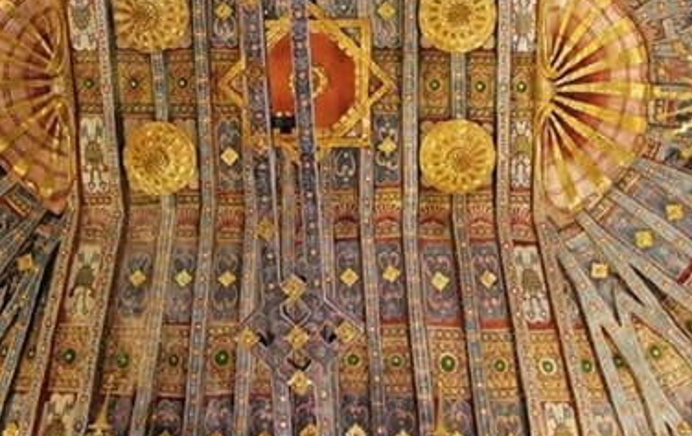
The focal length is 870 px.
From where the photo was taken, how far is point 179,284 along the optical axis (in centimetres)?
1173

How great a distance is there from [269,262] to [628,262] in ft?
15.3

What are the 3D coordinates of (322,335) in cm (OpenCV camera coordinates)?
(-30, 141, 1076)

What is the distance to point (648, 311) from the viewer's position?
458 inches

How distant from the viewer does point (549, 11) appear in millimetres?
11411

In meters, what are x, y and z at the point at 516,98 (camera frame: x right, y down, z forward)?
(2.26, -1.61, 11.75)

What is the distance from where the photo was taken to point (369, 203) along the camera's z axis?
11.9 m

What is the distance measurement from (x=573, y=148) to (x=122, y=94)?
6123mm

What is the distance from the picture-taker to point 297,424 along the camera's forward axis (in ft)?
36.5

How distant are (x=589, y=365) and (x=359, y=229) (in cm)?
337

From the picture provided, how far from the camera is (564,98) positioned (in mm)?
11723

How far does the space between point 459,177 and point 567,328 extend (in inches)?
92.5

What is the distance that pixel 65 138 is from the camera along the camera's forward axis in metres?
12.0

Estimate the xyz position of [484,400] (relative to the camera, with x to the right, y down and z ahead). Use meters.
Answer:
(1.69, 2.22, 11.24)

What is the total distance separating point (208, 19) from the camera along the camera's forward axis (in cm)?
1132

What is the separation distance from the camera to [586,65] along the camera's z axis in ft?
38.1

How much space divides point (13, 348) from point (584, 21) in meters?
8.62

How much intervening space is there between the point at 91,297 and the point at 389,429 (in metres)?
4.27
